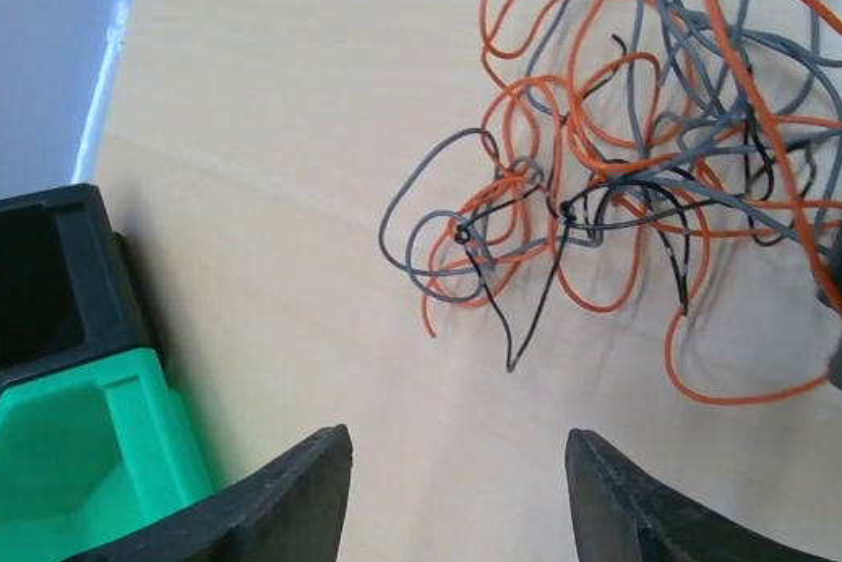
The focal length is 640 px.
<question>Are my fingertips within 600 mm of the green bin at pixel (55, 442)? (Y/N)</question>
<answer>Y</answer>
